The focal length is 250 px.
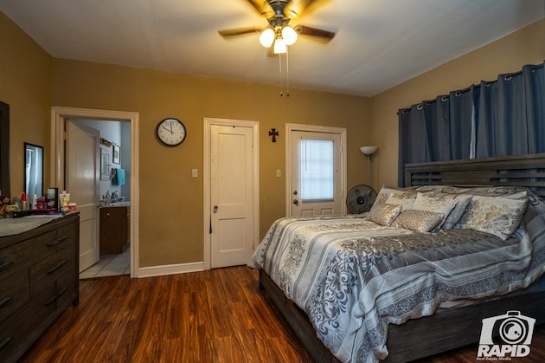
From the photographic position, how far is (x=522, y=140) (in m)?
2.17

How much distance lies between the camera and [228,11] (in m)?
2.03

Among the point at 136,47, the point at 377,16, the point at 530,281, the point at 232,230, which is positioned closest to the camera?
the point at 530,281

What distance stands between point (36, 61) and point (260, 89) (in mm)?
2414

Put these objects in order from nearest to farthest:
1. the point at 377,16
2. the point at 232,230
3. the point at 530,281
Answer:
the point at 530,281 → the point at 377,16 → the point at 232,230

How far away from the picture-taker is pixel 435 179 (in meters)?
2.92

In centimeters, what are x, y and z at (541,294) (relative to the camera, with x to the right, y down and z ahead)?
(195, 82, 181)

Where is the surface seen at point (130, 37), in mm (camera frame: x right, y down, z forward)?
(-1373, -1387, 2398)

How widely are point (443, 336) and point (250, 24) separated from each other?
277 centimetres

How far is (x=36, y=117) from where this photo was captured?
8.11ft

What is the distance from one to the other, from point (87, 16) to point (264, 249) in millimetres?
2558

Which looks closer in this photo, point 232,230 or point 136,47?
point 136,47

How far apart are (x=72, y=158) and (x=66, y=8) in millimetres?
1600

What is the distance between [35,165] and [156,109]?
132 centimetres

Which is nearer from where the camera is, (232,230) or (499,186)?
(499,186)

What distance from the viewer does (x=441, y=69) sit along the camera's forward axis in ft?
9.69

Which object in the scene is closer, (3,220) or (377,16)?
(3,220)

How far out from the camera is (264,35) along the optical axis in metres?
1.83

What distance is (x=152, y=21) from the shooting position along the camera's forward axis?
2.14 meters

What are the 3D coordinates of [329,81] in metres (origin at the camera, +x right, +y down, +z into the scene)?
(0.79, -1.40, 3.46)

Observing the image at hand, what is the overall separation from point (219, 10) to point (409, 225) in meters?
2.37

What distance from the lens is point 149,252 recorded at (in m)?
3.05

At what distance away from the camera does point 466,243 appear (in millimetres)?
1662
